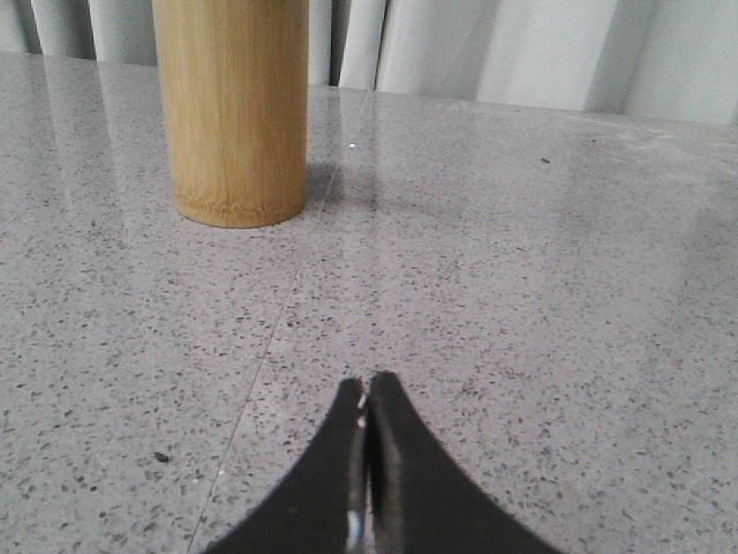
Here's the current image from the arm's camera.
Estimate how far from the lens the spot at column 233, row 337 is. -> 23.7 cm
ok so the spot at column 507, row 271 and the spot at column 460, row 319, which one is further away from the camera in this shot -> the spot at column 507, row 271
i need the depth for the spot at column 378, row 412 -> 9.5 cm
Which object, the spot at column 245, row 291 or the spot at column 261, row 466, has more distance to the camera? -> the spot at column 245, row 291
How far away from the viewer does the spot at column 317, row 129 sit? -> 50.0 cm
Quick check: how far is the spot at column 378, row 412 from the spot at column 245, row 291? -> 18.3 cm
